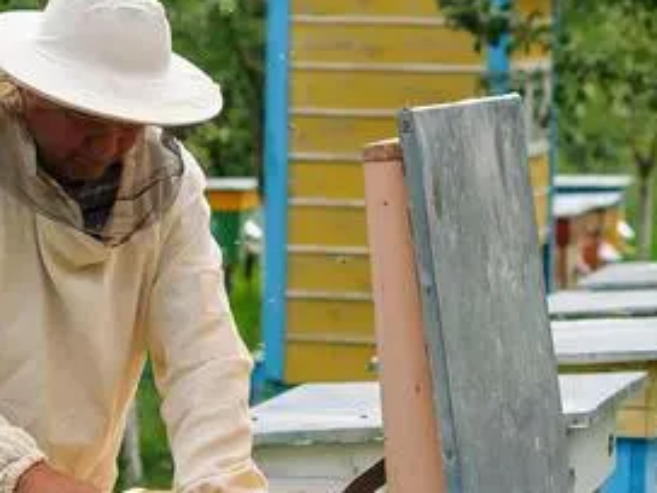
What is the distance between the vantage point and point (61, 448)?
12.8ft

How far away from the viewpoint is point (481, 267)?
3.80 m

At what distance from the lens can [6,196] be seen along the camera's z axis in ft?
12.4

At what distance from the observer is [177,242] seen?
4006 mm

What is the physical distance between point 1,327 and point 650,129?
1330 centimetres

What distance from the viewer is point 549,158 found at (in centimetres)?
1146

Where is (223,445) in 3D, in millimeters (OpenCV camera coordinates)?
(-146, 277, 3839)

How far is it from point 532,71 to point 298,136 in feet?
3.10

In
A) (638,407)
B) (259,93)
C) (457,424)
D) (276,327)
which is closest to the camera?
(457,424)

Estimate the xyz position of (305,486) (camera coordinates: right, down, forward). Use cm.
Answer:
(-4, 42, 488)

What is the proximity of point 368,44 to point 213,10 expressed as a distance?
3403mm

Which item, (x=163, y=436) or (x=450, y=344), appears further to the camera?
(x=163, y=436)

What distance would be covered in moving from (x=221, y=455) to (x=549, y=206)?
7610mm

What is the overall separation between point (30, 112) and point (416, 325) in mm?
655

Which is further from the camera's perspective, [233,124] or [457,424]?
[233,124]

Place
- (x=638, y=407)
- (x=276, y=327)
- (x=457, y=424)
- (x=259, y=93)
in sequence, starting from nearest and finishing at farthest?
(x=457, y=424) → (x=638, y=407) → (x=276, y=327) → (x=259, y=93)

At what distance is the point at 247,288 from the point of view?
16841 mm

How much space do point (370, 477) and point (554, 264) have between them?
8.05 meters

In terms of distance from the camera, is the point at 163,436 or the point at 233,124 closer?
the point at 163,436

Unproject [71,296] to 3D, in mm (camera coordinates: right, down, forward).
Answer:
(-360, 69, 3856)

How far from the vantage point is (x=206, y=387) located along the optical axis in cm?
393

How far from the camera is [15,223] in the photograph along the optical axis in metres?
3.79

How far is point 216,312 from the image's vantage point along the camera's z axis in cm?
400
